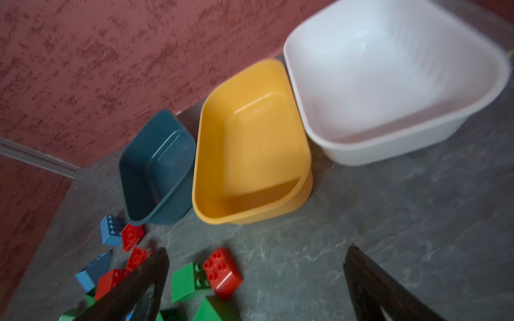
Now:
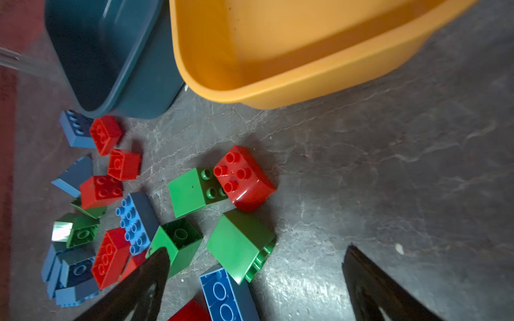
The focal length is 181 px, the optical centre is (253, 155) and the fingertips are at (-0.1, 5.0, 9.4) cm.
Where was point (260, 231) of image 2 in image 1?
[229, 313]
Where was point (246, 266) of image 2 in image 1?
out of view
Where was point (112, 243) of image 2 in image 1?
out of view
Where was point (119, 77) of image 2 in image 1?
[159, 203]
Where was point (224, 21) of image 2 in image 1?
[222, 172]
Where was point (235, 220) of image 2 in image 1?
[213, 302]
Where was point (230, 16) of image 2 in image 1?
[225, 169]
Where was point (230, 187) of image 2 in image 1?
[212, 277]
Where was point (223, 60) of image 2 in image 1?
[219, 195]
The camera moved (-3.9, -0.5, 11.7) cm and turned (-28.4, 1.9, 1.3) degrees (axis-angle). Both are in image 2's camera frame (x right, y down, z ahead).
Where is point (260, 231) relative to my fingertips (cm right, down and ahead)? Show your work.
Match in image 1: (229, 313)
Lens distortion: small, but non-square pixels can throw off triangulation
Estimated depth: about 14.7 cm
Right of the camera: about 0.5 cm
Down from the camera: about 5.8 cm
From the fingertips = (right, down, depth) - fingertips = (0.5, 5.8, 14.7) - (-0.1, 5.0, 9.4) = (0.6, 0.8, 5.3) cm
Would the fingertips close on that exact spot? no
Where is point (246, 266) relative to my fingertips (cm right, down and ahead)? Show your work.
Match in image 1: out of view, so can't triangulate
Estimated depth: about 13.2 cm
Right of the camera: about -0.6 cm
Down from the camera: about 7.6 cm
From the fingertips = (right, down, depth) - fingertips = (-0.6, 7.6, 13.2) - (-0.1, 5.0, 9.4) = (-0.5, 2.6, 3.8) cm
Would the fingertips close on that exact spot? no
